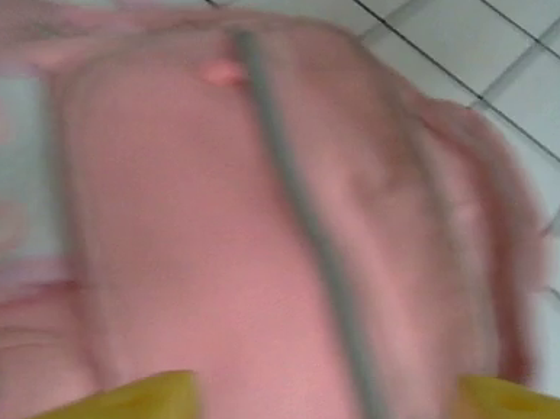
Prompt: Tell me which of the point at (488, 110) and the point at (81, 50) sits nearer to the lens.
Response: the point at (81, 50)

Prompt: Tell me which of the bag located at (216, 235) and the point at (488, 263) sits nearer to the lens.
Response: the bag located at (216, 235)

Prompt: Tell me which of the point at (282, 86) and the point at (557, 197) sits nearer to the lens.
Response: the point at (282, 86)

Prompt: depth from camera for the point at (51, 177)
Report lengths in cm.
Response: 28.1cm

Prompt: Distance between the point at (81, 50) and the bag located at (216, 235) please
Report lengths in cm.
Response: 14.7cm

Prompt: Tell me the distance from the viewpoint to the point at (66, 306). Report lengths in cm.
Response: 25.1cm

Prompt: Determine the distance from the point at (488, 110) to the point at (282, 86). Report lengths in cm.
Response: 23.0cm

